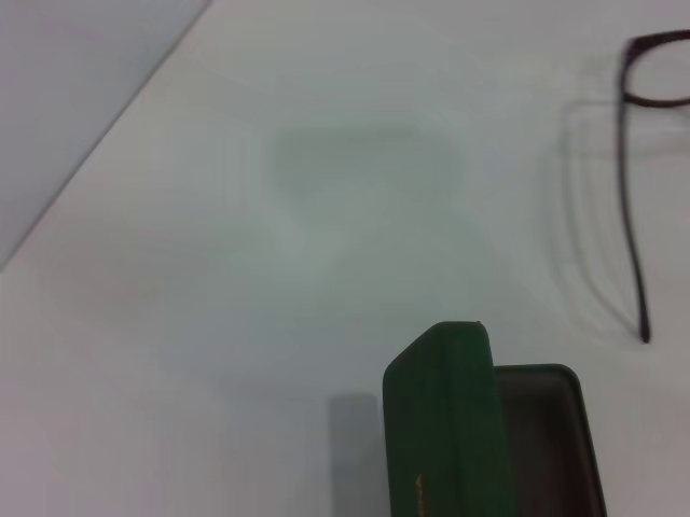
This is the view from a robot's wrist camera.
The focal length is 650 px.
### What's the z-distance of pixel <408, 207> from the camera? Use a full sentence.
From the lens, pixel <408, 207> is about 0.341 meters away.

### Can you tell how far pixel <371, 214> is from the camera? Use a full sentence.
Relative to the camera, pixel <371, 214> sits at a depth of 0.340 meters.

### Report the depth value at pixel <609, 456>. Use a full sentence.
The estimated depth of pixel <609, 456> from the camera is 0.286 meters.

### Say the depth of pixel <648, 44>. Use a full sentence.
The scene depth at pixel <648, 44> is 0.380 meters.

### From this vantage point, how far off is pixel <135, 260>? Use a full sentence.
Along the camera's viewing axis, pixel <135, 260> is 0.334 meters out.

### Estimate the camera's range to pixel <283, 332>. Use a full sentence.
The camera is separated from pixel <283, 332> by 0.315 meters.

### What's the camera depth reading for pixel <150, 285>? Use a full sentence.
Relative to the camera, pixel <150, 285> sits at a depth of 0.328 meters.

